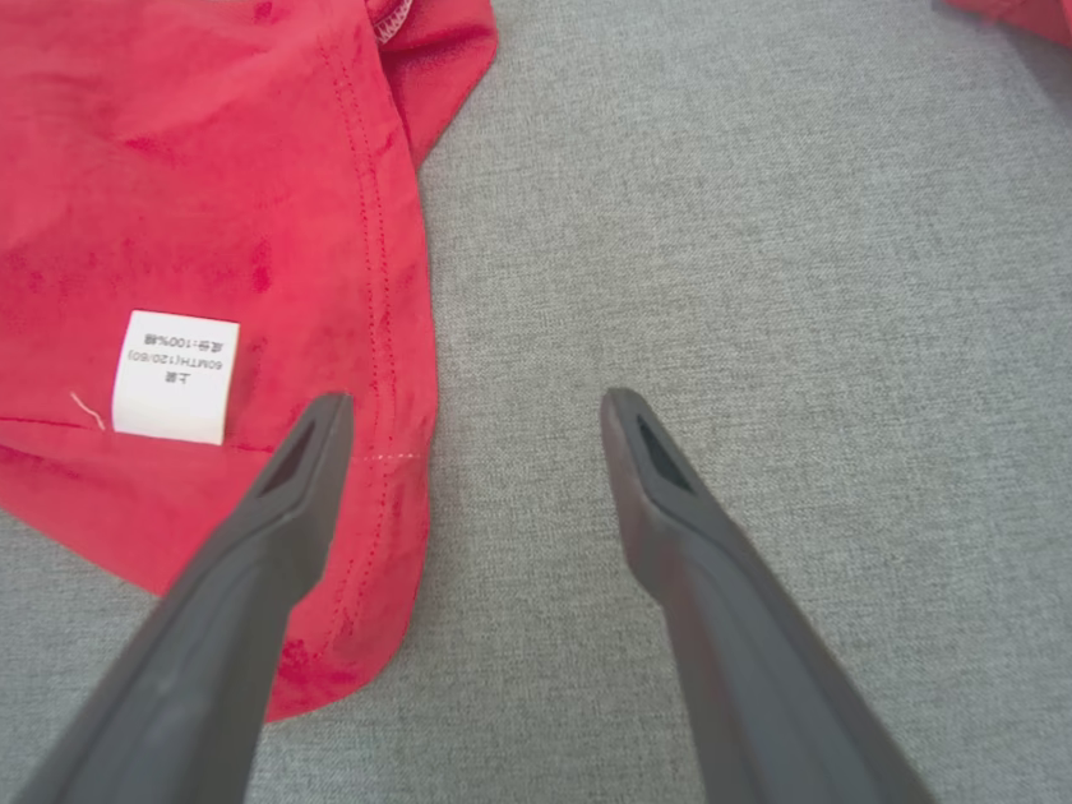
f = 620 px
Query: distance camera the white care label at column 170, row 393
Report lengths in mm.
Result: That's 150 mm.
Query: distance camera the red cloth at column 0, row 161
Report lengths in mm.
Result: That's 193 mm.
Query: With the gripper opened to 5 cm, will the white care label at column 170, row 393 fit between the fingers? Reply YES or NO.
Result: YES
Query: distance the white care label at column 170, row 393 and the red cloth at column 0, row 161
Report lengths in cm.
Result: Straight line: 11.7 cm.
